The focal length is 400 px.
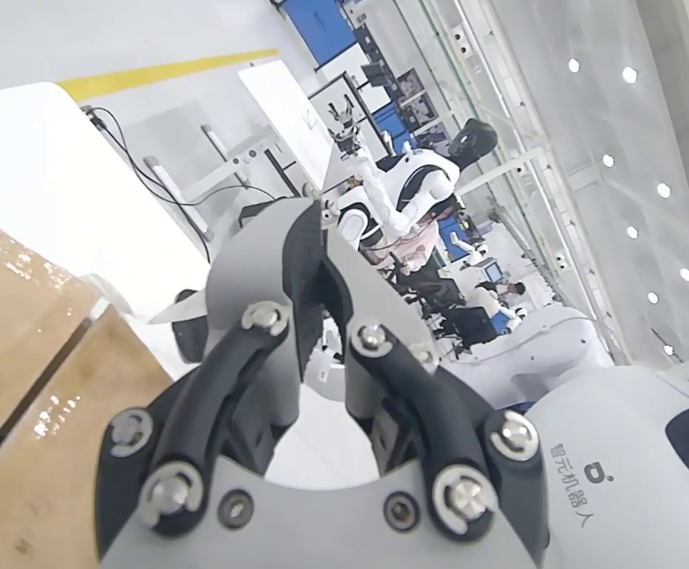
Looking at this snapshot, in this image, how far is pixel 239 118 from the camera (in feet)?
9.682

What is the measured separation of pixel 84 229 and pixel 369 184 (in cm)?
135.4

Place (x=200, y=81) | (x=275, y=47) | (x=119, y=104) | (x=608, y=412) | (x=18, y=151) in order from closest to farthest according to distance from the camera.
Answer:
1. (x=608, y=412)
2. (x=18, y=151)
3. (x=119, y=104)
4. (x=200, y=81)
5. (x=275, y=47)

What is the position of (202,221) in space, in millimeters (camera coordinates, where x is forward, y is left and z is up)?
(2002, 742, 326)

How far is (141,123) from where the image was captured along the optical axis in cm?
185.7

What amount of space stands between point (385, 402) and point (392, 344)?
12mm

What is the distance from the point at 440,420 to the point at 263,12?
6.218m

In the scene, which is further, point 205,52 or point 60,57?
point 205,52

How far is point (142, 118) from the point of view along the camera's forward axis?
6.180 feet

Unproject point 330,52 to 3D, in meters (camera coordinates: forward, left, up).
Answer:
(5.830, 0.206, 3.683)

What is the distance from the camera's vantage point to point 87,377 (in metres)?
0.324

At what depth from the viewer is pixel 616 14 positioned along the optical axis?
4341 mm

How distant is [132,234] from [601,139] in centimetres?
690.9

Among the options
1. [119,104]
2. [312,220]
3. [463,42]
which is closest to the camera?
[312,220]

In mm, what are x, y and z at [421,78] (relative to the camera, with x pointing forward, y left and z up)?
(6090, -1268, 3325)

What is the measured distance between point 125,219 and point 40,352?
429 mm

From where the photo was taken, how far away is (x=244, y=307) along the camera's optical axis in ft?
0.336

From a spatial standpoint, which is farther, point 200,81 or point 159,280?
point 200,81

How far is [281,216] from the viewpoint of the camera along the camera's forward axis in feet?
0.378

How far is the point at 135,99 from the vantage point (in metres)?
1.883

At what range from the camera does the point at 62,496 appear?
10.88 inches

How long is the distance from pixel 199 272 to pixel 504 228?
6217 mm
